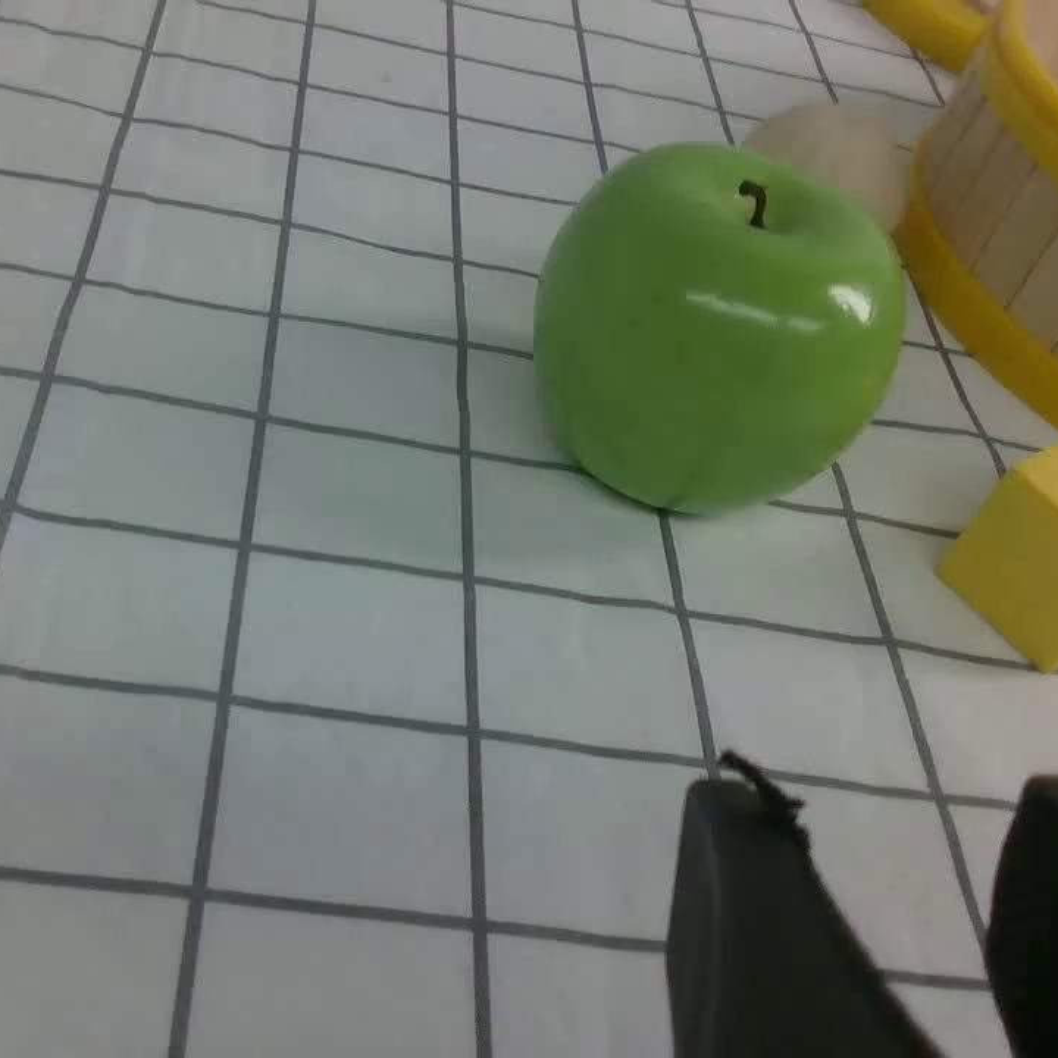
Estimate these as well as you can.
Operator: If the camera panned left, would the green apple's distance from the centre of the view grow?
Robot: Yes.
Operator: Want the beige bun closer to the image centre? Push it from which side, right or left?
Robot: Right.
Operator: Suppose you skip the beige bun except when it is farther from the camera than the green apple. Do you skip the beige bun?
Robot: No.
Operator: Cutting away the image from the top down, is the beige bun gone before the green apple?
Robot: Yes.
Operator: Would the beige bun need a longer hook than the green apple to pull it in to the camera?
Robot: Yes.
